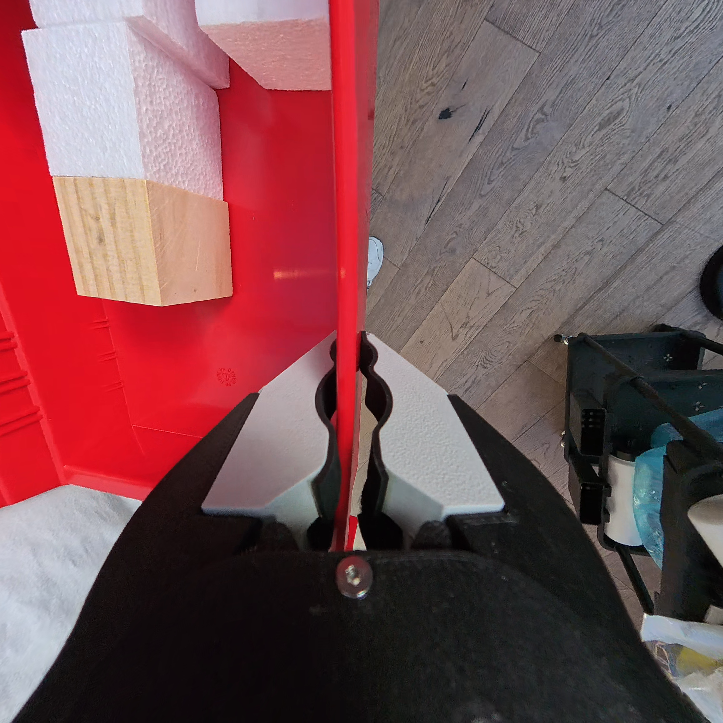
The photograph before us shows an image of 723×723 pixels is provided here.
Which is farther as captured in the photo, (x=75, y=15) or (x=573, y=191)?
(x=573, y=191)

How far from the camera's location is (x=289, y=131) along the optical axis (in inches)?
5.97

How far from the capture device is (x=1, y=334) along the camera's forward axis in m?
0.166

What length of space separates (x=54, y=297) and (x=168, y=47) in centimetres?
15.2

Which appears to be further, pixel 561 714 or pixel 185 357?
pixel 185 357

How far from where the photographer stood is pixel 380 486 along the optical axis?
0.239 feet

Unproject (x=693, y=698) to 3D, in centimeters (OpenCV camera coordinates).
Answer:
(38.0, 38.5, 35.7)

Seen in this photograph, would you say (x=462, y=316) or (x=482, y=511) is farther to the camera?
(x=462, y=316)

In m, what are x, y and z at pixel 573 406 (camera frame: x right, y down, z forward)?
(0.434, 0.093, 0.637)

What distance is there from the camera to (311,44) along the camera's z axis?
10.9 cm

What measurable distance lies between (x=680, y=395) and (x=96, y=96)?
2.768ft

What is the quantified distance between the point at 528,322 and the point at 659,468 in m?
0.514

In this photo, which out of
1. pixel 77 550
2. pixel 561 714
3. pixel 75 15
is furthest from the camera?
pixel 77 550

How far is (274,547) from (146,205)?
0.464 feet

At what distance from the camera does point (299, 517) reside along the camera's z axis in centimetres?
6.9

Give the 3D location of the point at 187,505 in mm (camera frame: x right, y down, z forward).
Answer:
(-37, 30, 65)

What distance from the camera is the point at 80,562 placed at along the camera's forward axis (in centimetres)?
23.3

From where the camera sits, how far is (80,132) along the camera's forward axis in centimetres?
12.3

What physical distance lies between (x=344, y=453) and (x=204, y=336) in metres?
0.147

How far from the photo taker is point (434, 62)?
0.824m

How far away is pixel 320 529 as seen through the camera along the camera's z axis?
10.4cm

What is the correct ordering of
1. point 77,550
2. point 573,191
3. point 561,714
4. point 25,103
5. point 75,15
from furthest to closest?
point 573,191
point 77,550
point 25,103
point 75,15
point 561,714

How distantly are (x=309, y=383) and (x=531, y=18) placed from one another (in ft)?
3.690
